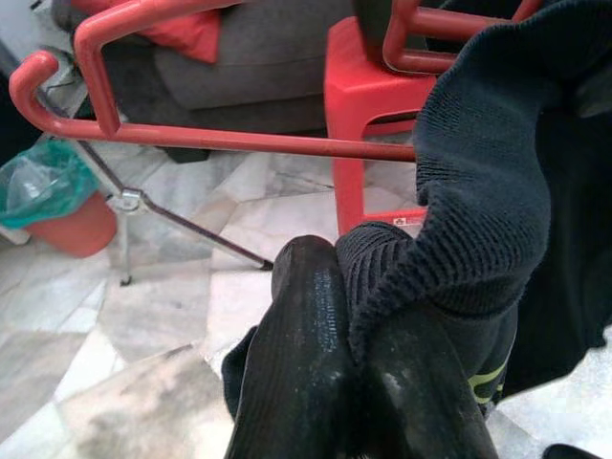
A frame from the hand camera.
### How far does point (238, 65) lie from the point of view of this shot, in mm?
905

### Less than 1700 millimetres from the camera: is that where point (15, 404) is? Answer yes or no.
Yes

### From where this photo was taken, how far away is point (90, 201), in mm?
955

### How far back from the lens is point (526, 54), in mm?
102

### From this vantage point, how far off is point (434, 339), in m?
0.061

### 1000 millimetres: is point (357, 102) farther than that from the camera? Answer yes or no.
No

